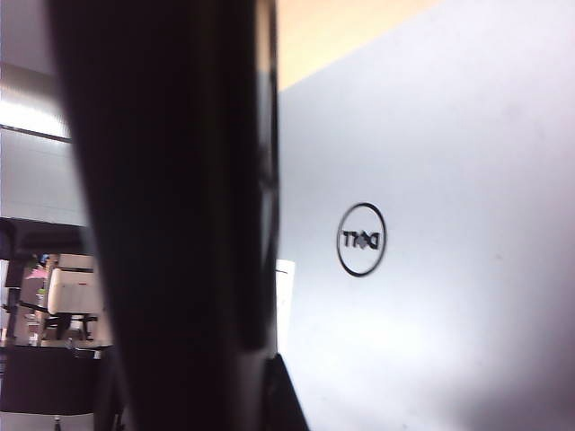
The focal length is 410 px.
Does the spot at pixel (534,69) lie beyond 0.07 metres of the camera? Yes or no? yes
